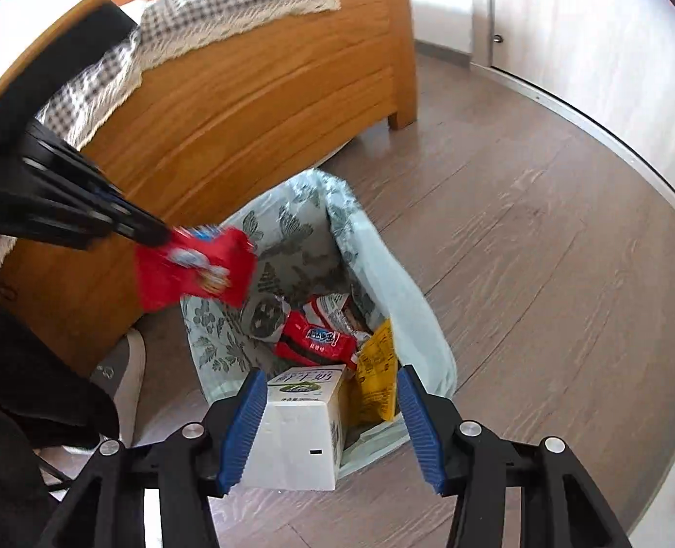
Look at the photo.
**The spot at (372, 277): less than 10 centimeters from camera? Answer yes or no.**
No

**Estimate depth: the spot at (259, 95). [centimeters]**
39.3 centimeters

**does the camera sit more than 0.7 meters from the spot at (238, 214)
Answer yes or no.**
No

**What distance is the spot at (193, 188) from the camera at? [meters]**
0.429 meters

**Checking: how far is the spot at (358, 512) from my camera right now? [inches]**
13.1 inches

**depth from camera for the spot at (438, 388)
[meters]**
0.206 meters

